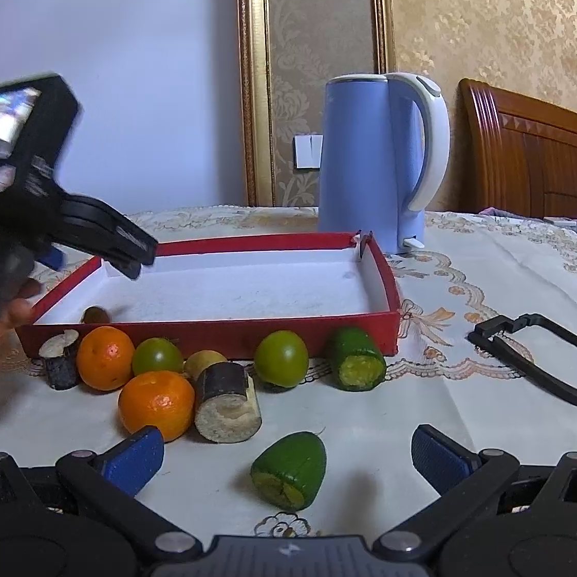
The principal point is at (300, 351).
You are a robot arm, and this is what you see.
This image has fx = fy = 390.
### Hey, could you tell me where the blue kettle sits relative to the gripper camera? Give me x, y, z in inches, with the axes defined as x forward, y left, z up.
(16.6, -3.9, 8.1)

